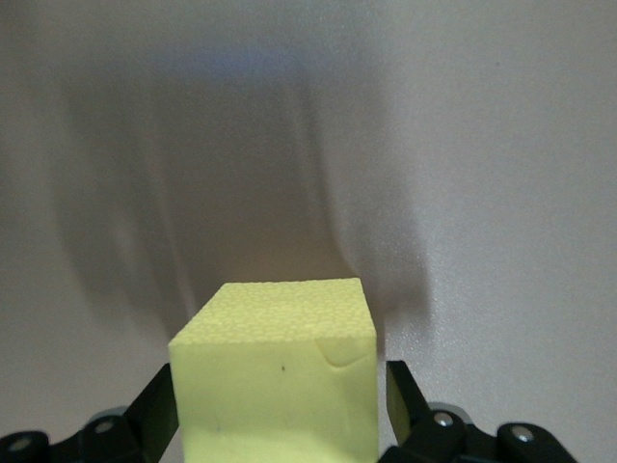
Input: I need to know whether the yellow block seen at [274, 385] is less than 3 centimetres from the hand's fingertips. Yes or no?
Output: no
